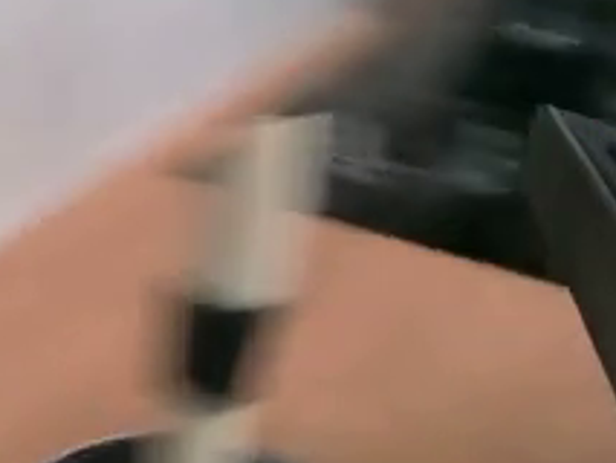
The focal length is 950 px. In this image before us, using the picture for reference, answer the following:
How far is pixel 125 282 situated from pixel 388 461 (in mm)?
277

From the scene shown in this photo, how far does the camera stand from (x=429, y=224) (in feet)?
2.834

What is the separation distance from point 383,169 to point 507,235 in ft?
0.442

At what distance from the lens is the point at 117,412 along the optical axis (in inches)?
24.60

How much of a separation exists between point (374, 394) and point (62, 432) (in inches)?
8.21

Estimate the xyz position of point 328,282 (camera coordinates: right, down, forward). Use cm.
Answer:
(1.2, 4.0, 78.3)

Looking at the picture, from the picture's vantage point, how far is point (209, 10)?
982 mm

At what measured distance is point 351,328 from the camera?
72.6 cm

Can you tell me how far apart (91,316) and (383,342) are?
220 millimetres

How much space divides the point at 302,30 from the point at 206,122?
0.206 meters

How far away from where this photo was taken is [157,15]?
90.3 cm

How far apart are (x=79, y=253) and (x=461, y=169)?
362 mm

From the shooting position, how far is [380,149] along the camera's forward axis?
3.170ft

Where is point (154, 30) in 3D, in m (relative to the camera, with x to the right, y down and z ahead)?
(-0.150, -0.196, 0.904)

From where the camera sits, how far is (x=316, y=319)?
73.6cm

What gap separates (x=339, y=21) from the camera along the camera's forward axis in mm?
1256

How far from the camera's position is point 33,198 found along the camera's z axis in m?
0.819

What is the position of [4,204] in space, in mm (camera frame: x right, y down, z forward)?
(-263, -23, 789)
